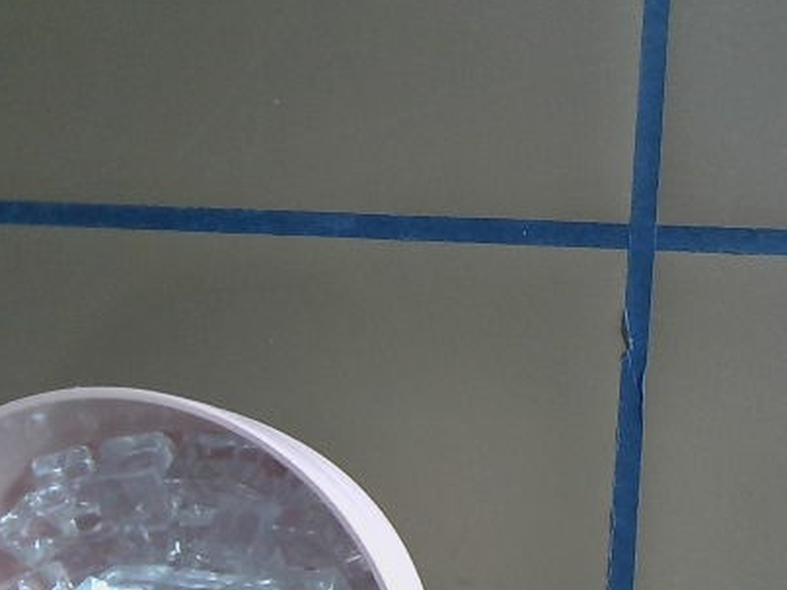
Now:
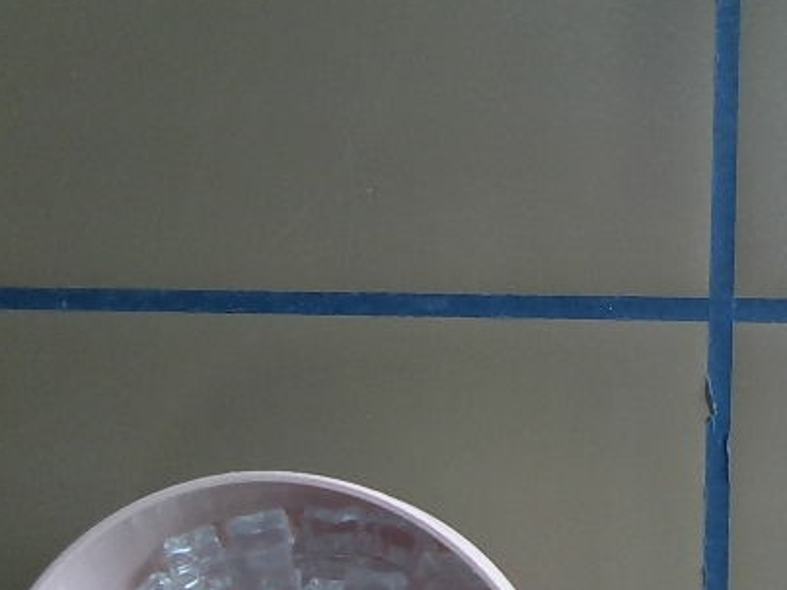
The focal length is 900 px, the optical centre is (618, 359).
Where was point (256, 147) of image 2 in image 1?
[161, 53]
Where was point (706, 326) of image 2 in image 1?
[625, 254]
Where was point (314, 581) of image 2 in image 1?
[194, 507]
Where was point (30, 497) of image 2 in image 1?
out of view
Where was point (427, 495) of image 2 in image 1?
[328, 425]
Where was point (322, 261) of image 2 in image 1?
[226, 176]
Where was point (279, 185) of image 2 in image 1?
[184, 94]
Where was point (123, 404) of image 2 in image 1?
[25, 320]
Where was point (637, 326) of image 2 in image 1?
[552, 252]
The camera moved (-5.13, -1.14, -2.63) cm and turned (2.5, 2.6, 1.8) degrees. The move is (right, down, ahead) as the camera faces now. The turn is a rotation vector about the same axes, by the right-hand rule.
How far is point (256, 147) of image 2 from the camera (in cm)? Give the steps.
In image 1: (161, 53)
Lens distortion: small
Corrected for the turn = (161, 53) rotated by (-2.5, -2.6, -1.8) degrees = (106, 104)
Shift in x = 106 - 256 = -150 px
Pixels from centre = 106 - 618 = -512 px
Depth = (focal length × move right - pixels from centre × move ahead) / shift = (900 × (-5.13) - (-512) × (-2.63)) / (-150) = (-4617 - 1346.56) / (-150) = -5963.56 / (-150) = 39.8 cm
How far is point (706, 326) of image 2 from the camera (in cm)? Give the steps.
In image 1: (625, 254)
Lens distortion: small
Corrected for the turn = (625, 254) rotated by (-2.5, -2.6, -1.8) degrees = (582, 294)
Shift in x = 582 - 706 = -124 px
Pixels from centre = 582 - 618 = -36 px
Depth = (focal length × move right - pixels from centre × move ahead) / shift = (900 × (-5.13) - (-36) × (-2.63)) / (-124) = (-4617 - 94.68) / (-124) = -4711.68 / (-124) = 38.0 cm
